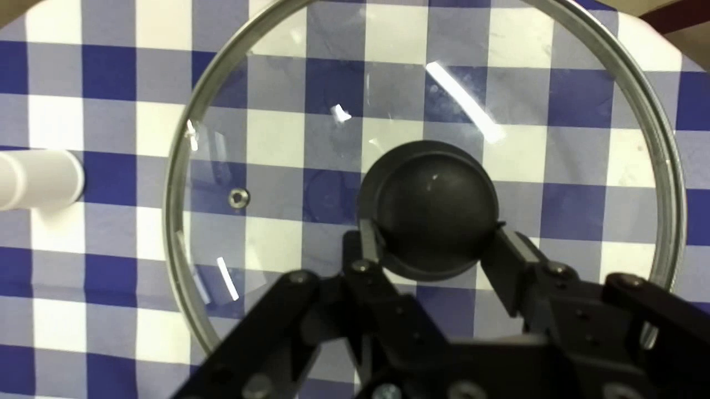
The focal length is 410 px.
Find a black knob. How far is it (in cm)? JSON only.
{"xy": [435, 193], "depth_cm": 15.6}
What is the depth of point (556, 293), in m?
0.11
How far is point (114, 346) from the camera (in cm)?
33.0
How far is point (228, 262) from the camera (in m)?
0.32
